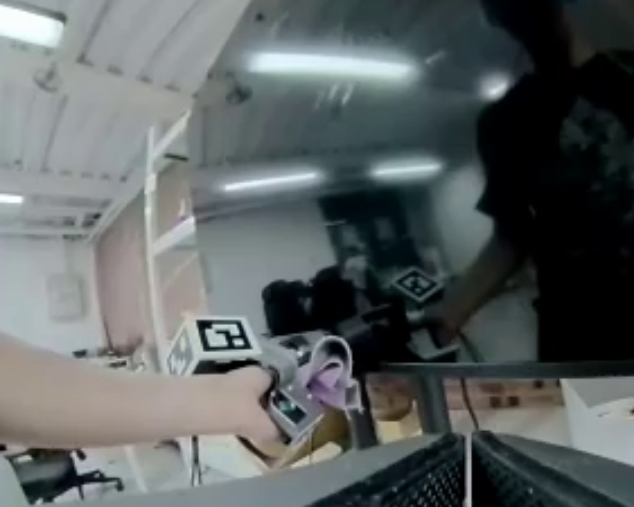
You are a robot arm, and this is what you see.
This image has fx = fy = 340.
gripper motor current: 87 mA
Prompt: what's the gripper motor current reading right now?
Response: The gripper motor current is 87 mA.

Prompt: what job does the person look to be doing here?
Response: probably wiping the glossy dark panel

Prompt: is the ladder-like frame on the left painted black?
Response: no, it's white

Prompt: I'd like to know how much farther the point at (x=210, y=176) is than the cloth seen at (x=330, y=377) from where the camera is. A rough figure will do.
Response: 19 in

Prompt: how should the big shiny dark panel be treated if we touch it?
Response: wipe gently, don't press hard

